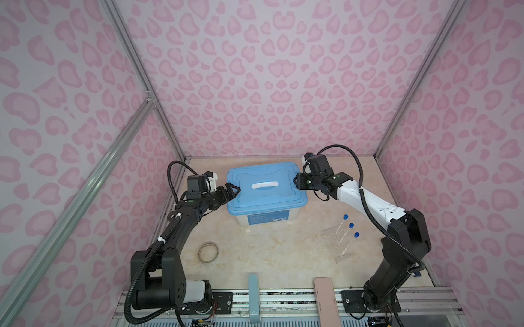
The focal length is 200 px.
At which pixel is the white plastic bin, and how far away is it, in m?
(289, 215), 0.911 m
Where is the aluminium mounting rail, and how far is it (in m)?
(278, 308), 0.740 m
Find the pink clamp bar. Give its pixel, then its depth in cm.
(329, 315), 69.8 cm
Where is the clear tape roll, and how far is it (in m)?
(208, 242), 0.893 m
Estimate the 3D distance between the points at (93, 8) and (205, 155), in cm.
75.4
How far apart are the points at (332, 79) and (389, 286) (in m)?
0.825
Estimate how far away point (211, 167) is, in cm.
119.5
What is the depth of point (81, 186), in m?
0.607
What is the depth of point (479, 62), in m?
0.667
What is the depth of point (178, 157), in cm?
122.7
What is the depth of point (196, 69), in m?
0.880
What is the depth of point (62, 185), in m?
0.557
